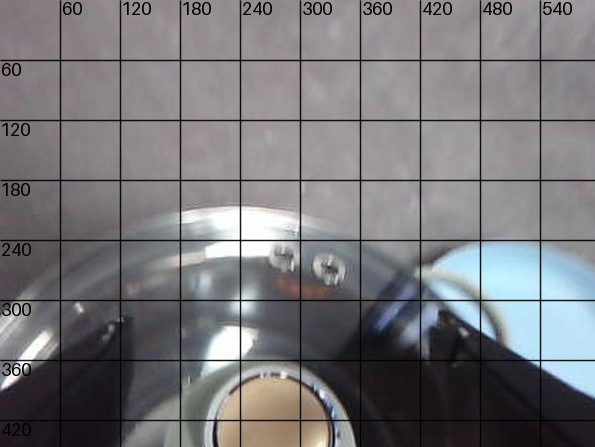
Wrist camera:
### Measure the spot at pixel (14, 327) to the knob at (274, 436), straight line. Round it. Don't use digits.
Five inches

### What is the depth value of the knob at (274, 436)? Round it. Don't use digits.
Eight inches

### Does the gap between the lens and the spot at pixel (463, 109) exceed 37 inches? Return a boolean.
False

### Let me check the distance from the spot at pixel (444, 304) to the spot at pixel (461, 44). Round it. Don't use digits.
Fifteen inches

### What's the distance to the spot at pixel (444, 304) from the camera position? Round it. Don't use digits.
Thirteen inches

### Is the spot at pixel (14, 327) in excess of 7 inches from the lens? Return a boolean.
True

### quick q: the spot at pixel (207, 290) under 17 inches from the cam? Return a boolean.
True

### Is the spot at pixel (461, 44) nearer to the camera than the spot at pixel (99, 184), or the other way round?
The spot at pixel (99, 184)

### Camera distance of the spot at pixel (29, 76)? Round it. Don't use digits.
Twenty inches

